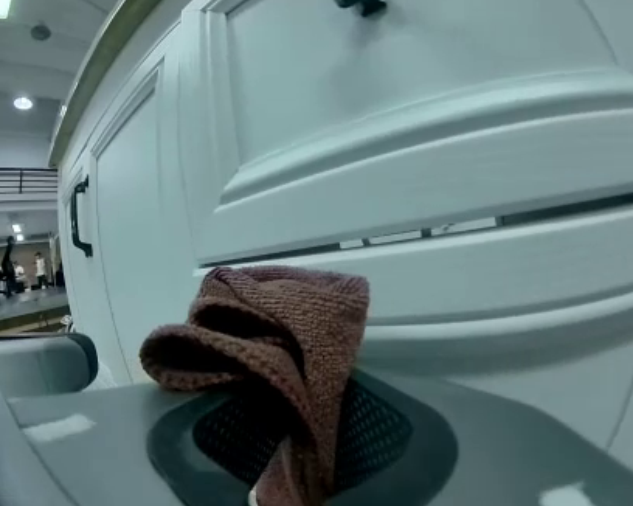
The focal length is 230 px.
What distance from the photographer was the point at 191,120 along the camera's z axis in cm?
13.4

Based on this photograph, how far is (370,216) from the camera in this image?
9.1 cm

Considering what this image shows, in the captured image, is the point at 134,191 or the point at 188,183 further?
the point at 134,191

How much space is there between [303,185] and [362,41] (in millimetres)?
77

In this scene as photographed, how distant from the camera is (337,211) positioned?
9.7 centimetres

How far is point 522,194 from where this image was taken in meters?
0.065

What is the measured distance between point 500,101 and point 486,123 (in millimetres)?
11

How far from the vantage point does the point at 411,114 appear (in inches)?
3.18

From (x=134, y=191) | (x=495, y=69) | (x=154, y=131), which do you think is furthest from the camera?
(x=134, y=191)

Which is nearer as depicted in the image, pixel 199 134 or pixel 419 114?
pixel 419 114

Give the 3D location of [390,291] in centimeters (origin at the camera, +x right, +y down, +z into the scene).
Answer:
(3.0, 1.5, 9.1)

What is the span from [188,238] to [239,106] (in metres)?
0.092

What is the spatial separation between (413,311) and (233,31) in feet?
0.647

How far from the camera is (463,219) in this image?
77mm

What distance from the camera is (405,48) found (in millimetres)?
78

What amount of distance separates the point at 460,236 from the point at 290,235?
0.072 meters

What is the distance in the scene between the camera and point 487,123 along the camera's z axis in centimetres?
6.7

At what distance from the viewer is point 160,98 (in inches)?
6.12

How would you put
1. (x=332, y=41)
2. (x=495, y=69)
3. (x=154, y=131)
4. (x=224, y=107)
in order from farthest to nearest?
1. (x=154, y=131)
2. (x=224, y=107)
3. (x=332, y=41)
4. (x=495, y=69)

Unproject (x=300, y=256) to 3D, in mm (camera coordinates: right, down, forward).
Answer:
(-8, 2, 110)

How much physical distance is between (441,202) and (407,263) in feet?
0.086

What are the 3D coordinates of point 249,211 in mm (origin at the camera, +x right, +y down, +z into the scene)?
(-35, -21, 119)
